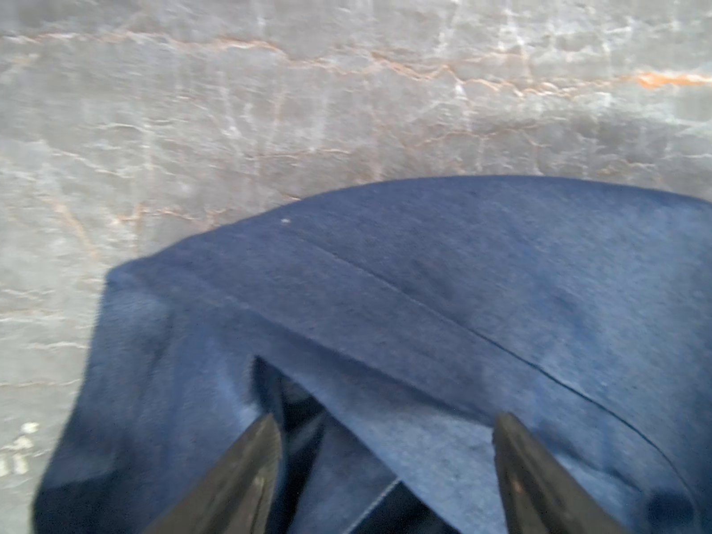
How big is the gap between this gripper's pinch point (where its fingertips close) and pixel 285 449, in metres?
0.072

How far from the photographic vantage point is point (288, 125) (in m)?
0.129

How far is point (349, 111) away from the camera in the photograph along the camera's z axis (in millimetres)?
126

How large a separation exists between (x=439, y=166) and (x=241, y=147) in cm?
8.5

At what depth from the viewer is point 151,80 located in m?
0.129

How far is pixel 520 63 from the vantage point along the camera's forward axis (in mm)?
119

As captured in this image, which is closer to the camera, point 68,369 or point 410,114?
point 410,114

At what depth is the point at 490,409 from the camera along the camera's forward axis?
12.9 centimetres

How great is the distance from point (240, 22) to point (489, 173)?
0.386ft

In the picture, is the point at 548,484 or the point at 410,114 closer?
the point at 548,484

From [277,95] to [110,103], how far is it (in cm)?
6.9

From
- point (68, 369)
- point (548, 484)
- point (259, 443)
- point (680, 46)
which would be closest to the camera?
point (548, 484)

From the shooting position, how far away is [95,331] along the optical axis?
14.8 centimetres

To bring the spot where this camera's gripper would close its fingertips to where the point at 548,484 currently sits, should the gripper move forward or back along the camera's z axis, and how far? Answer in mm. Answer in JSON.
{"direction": "back", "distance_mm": 31}

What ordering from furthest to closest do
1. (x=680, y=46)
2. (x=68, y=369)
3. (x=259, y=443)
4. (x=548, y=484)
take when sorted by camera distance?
1. (x=68, y=369)
2. (x=680, y=46)
3. (x=259, y=443)
4. (x=548, y=484)

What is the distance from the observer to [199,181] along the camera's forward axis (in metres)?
0.135

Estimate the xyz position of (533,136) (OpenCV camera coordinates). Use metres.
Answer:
(0.077, -0.053, 0.123)

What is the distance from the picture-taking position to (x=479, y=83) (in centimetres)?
12.1

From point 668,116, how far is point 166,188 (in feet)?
0.721

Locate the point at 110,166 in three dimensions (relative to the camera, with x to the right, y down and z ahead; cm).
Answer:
(-10.4, -4.0, 13.6)

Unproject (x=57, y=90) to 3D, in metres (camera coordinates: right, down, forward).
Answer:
(-0.121, -0.068, 0.132)

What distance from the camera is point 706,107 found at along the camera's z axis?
11.7 cm

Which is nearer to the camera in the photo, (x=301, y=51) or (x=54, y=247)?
(x=301, y=51)

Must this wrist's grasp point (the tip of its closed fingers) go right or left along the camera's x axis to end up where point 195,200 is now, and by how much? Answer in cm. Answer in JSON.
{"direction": "left", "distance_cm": 7.6}

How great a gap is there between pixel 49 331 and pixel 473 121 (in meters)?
0.212

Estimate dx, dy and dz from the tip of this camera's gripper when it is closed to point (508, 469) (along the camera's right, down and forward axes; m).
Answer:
(0.036, 0.003, -0.014)

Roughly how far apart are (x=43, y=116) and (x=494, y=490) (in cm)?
24.3
